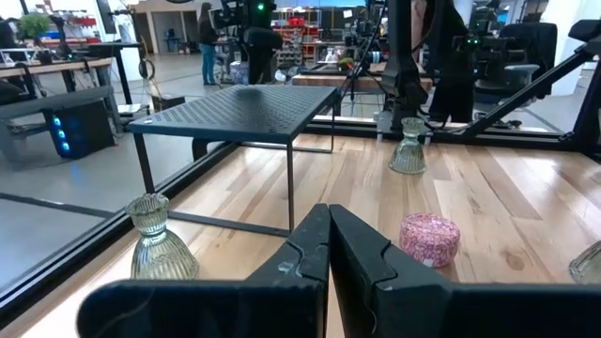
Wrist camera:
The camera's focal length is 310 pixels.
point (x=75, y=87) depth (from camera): 336.7 cm.
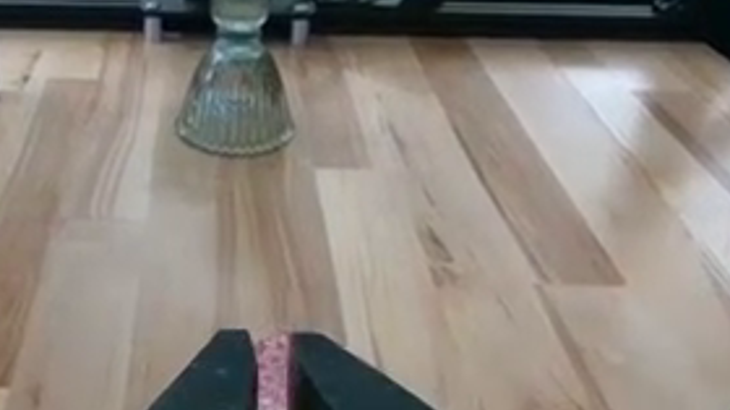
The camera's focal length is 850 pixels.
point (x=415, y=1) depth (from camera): 64.6 cm.
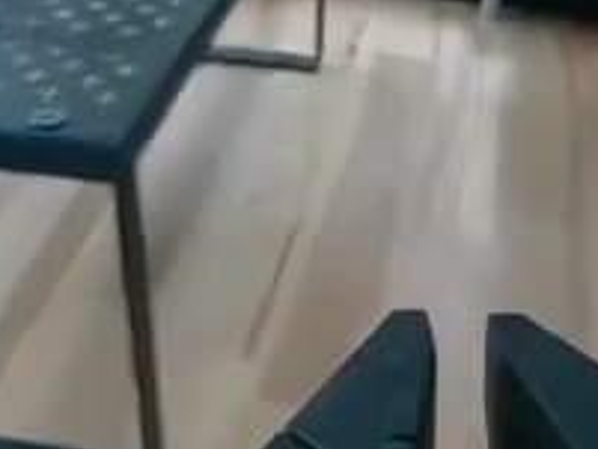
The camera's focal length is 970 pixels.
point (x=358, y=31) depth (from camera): 59.9 cm.
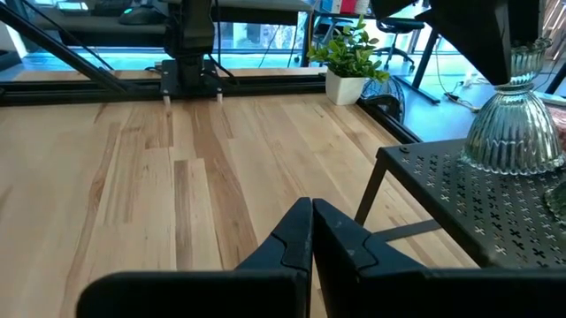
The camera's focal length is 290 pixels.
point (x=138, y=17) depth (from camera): 80.6 cm.
